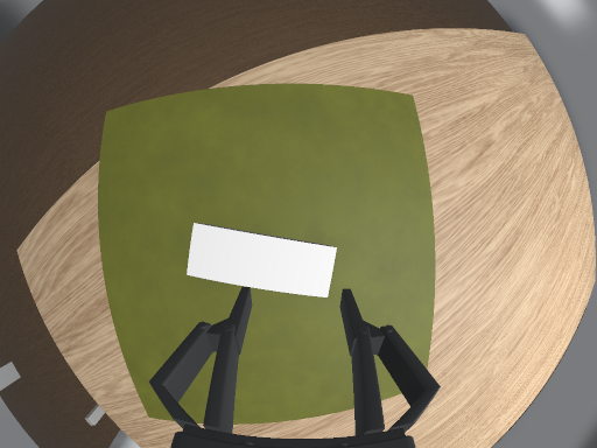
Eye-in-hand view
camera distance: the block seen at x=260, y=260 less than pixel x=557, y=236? yes
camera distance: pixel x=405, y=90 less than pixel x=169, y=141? no
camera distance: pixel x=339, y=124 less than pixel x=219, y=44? yes
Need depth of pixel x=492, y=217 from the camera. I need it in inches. Looks like 11.8 inches.
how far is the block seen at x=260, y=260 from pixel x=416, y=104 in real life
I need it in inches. About 11.6 inches, straight-line.
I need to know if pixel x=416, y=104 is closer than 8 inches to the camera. no
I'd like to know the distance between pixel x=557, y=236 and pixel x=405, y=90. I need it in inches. 22.4 inches or so.
